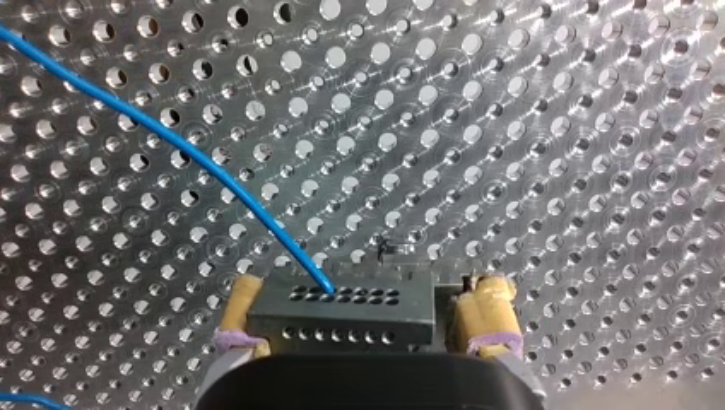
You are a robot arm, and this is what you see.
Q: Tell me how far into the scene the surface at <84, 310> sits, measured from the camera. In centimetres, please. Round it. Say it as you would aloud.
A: Twenty-eight centimetres
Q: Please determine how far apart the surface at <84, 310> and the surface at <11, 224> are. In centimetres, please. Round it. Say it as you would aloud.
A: Six centimetres
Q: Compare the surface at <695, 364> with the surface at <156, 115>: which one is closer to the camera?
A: The surface at <156, 115>
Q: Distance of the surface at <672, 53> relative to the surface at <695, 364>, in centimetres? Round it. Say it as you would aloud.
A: Eighteen centimetres
